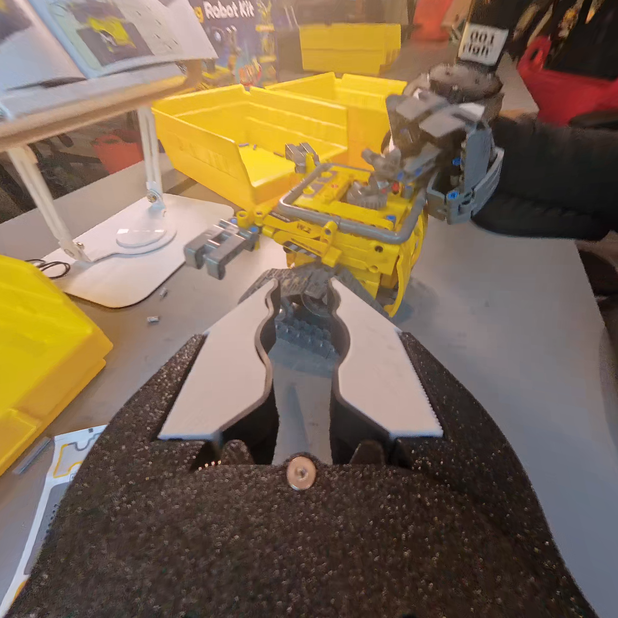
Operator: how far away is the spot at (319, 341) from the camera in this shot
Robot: 21.3 cm
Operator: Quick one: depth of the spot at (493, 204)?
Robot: 37.3 cm
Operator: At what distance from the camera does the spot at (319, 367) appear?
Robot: 22.7 cm
